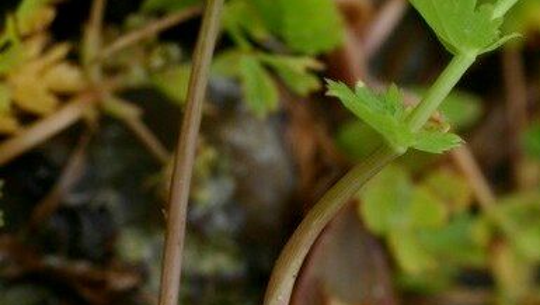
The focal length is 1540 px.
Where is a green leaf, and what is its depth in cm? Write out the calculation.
Location: (390, 118)
Opposite edges: (327, 82), (448, 149)
Apparent span = √((448 - 327)² + (149 - 82)²) = 138 px
Physical span ≈ 1.4 cm
Depth = focal length · physical span / apparent span = 1540 · 1.4 / 138 = 15.6 cm
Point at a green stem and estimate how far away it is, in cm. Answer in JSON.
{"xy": [178, 214], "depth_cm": 17.0}
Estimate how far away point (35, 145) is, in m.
0.201
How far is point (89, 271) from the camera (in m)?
0.200
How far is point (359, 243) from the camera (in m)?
0.225
